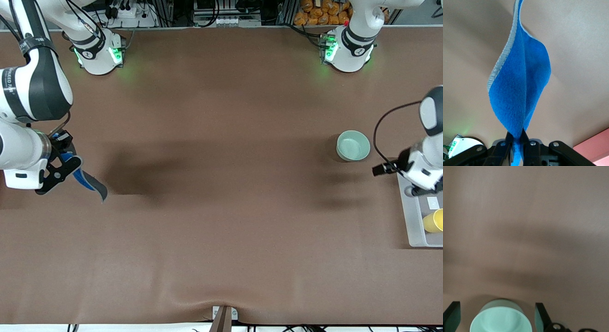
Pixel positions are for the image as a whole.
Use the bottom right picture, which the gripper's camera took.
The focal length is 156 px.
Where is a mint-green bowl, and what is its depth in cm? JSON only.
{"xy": [501, 330], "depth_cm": 34.7}
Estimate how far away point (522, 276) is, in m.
0.312
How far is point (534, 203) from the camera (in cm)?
27.4
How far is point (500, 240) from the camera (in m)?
0.291
